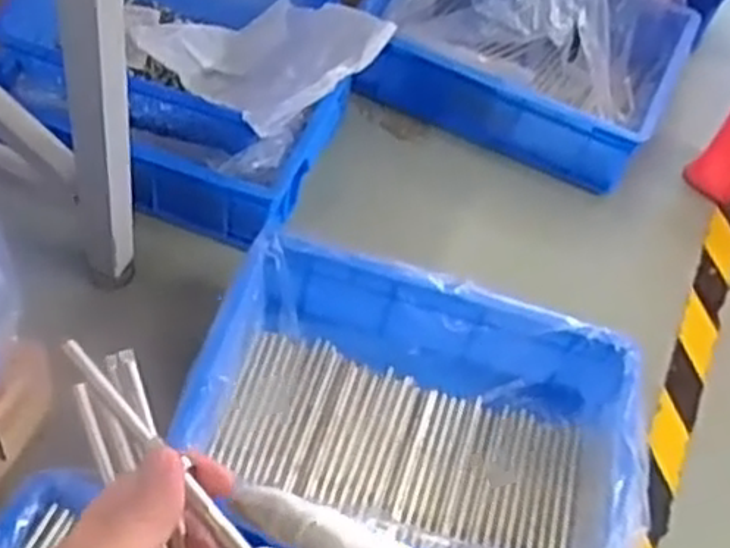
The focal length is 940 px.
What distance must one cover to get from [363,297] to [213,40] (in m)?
0.397

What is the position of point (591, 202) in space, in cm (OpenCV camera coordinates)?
(30.3, -9.8, 133.7)

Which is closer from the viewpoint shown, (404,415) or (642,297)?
(404,415)

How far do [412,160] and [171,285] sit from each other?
39.7 cm

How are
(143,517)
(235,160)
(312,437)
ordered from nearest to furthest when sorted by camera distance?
(143,517) < (312,437) < (235,160)

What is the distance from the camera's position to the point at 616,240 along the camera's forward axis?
132.8cm

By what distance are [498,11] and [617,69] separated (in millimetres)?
204

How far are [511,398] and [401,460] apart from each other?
0.154m

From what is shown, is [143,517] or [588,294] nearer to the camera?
[143,517]

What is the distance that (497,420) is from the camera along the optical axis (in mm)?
1032

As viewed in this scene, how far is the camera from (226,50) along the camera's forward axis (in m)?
1.154

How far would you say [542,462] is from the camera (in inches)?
38.93

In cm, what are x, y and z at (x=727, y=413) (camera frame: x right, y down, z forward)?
(40.5, 15.8, 112.4)

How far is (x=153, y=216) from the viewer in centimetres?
111.8

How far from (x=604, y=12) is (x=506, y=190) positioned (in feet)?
0.898

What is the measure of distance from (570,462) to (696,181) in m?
0.578

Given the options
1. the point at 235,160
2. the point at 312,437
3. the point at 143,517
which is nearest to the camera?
the point at 143,517

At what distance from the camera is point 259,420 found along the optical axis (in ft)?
3.083

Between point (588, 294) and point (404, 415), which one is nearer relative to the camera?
point (404, 415)

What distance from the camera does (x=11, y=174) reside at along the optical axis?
3.337 feet

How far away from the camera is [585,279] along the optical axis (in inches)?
51.09

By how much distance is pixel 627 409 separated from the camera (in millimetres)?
948

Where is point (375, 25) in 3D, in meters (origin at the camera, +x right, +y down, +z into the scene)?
(0.009, -0.283, 1.091)
